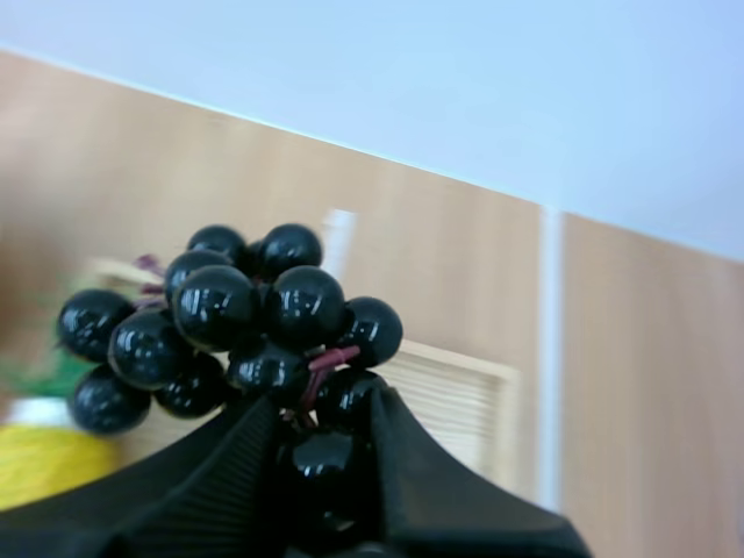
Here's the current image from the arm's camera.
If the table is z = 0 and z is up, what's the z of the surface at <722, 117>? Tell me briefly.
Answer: Its height is 125 mm.
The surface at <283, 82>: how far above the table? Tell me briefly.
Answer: Its height is 37 mm.
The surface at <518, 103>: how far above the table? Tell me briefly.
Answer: Its height is 88 mm.
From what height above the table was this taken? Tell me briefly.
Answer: The camera is at 286 mm.
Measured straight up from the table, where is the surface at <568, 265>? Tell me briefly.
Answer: Its height is 0 mm.
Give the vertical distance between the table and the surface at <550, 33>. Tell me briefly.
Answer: It's 137 mm up.
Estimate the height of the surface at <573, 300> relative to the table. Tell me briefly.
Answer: Its height is 0 mm.
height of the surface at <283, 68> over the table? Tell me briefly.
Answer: Its height is 50 mm.
